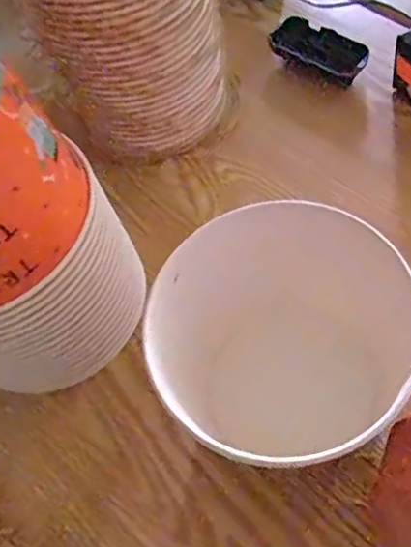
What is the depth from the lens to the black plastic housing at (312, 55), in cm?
62.2
